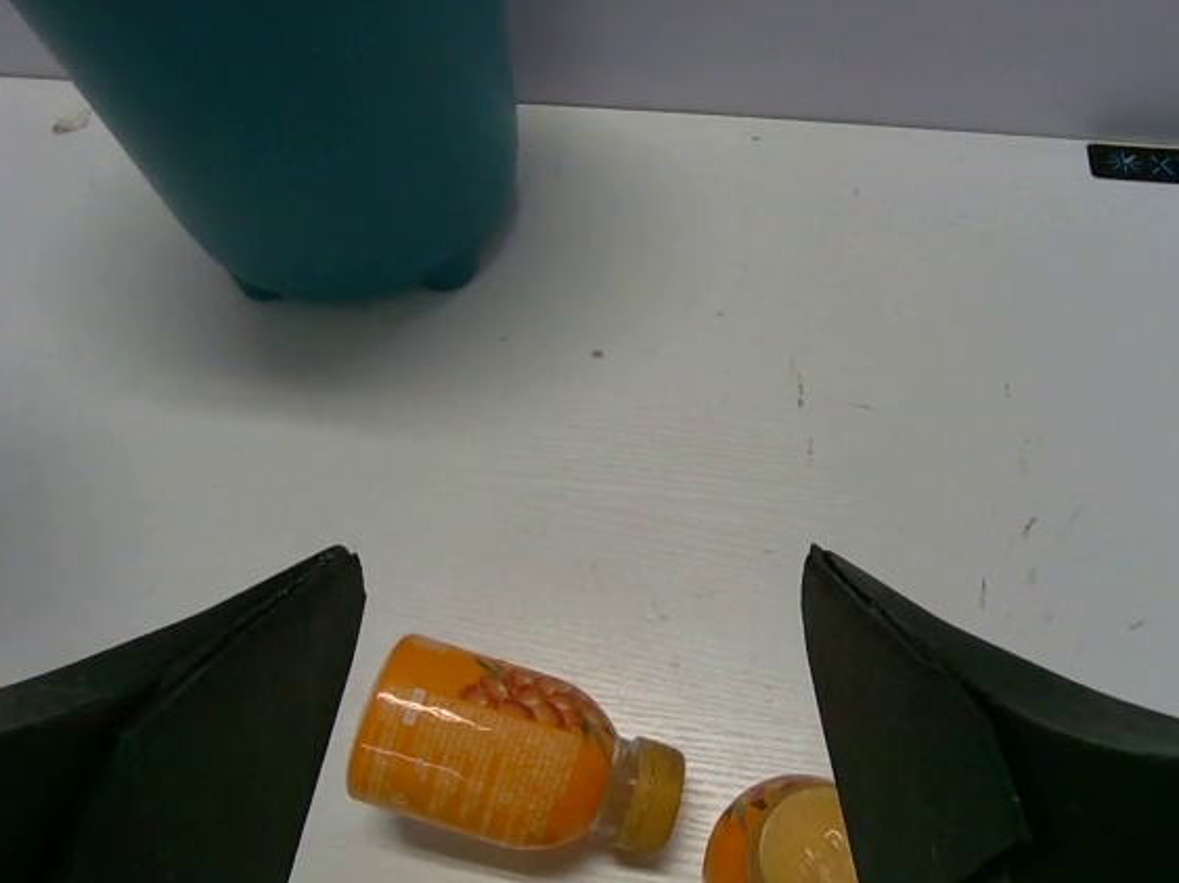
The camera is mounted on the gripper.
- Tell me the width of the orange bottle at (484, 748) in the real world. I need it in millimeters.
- About 58 mm
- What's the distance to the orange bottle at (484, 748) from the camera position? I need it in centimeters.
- About 27.9 cm
